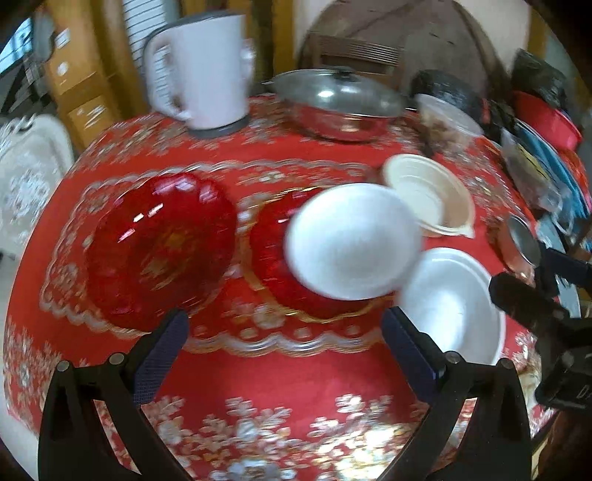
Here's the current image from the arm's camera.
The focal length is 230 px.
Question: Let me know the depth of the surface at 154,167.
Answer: 35.0 centimetres

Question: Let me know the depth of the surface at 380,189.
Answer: 22.6 centimetres

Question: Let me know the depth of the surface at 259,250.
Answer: 23.7 centimetres

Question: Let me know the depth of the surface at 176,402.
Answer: 16.6 centimetres

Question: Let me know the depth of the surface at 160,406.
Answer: 16.1 centimetres

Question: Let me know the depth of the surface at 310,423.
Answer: 16.2 centimetres

